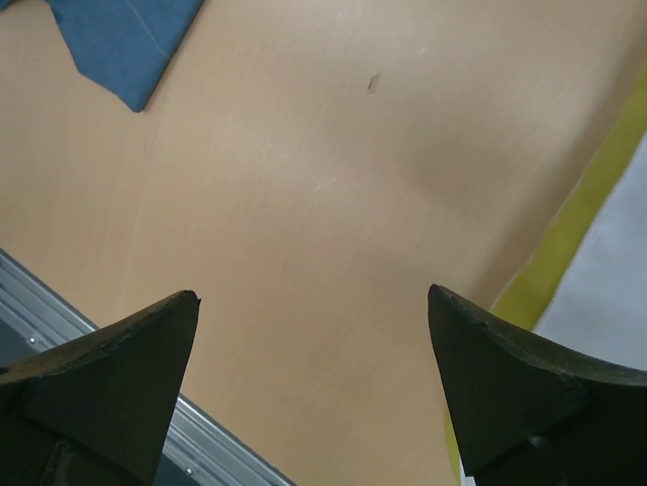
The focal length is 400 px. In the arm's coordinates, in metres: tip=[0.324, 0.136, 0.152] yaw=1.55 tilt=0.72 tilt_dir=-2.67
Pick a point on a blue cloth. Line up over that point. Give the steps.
Blue cloth: pixel (122, 43)
Going straight down, the gripper lands at: (388, 227)
Offset right in the picture ≈ -0.197 m
Offset up in the picture ≈ 0.127 m
Picture right, in the arm's axes = (cos(yaw), sin(yaw)) = (cos(1.55), sin(1.55)) = (0.021, 1.000)
Picture up, in the arm's axes = (-sin(yaw), cos(yaw)) = (-1.000, 0.021)
Move = offset right × picture right + offset up × picture up = -0.197 × (0.021, 1.000) + 0.127 × (-1.000, 0.021) = (-0.131, -0.194) m
New position = tip + move = (0.324, 0.136) + (-0.131, -0.194) = (0.193, -0.058) m
Length of the move = √((-0.131)² + (-0.194)²) = 0.234 m
Already lined up (within 0.02 m)? 0.234 ≥ 0.02, so no
